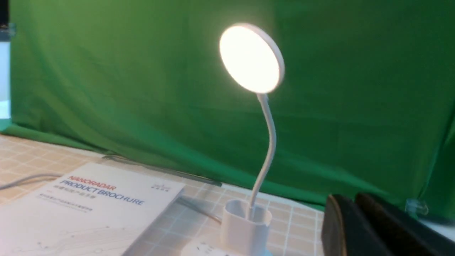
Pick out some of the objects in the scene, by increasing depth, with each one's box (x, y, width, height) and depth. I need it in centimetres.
- white desk lamp: [181, 23, 103, 233]; 35.1 cm
- green curtain: [3, 0, 452, 206]; 60.7 cm

